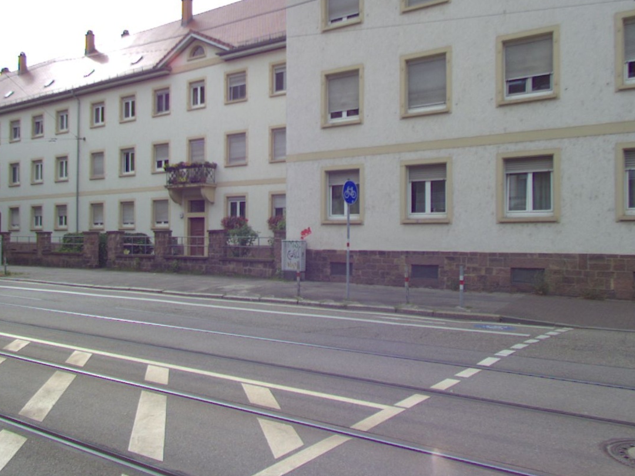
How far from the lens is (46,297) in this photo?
14.8 metres

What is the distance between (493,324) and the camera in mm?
12605

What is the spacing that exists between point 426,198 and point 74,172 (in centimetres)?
2536

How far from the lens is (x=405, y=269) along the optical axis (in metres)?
17.2

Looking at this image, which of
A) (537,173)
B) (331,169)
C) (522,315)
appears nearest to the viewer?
(522,315)

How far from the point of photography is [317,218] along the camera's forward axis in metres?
18.8

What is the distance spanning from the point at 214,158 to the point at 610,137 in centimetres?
1872

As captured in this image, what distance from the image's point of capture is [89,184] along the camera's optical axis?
34049mm

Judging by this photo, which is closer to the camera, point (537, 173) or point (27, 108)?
point (537, 173)

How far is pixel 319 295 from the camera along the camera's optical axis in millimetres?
16346

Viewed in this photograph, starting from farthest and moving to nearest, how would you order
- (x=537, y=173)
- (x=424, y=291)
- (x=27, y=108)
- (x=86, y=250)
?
(x=27, y=108), (x=86, y=250), (x=424, y=291), (x=537, y=173)

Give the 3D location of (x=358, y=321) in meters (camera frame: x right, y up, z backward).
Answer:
(0.76, -1.59, -11.68)

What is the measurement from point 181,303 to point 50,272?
14.4 m

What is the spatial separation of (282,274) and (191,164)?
13.2 metres

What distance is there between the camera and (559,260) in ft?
49.6

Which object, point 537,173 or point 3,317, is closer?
point 3,317

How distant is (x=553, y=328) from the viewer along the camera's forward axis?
12026 mm

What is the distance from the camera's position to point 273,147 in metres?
27.1

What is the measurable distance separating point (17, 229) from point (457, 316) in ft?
114

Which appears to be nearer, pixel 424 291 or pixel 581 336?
pixel 581 336

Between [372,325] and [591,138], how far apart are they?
25.3 ft

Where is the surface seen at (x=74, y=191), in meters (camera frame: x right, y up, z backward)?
(-15.02, 2.80, -34.83)

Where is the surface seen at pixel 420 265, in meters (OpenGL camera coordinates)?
(2.86, -0.74, -16.90)
